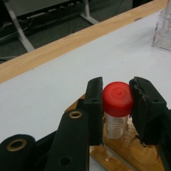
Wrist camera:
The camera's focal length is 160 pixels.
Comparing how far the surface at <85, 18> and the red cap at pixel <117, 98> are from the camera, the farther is the surface at <85, 18>.
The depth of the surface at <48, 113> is 0.25m.
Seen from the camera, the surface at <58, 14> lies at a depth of 2.00m.
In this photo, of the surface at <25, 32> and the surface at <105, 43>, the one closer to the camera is the surface at <105, 43>.
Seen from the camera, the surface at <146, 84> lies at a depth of 0.08m.
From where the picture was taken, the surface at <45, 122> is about 0.24m away.
